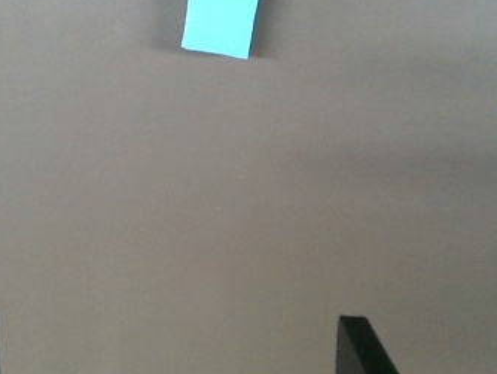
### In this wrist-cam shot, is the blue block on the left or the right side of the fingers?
right

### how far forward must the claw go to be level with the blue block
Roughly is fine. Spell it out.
thirty-five centimetres

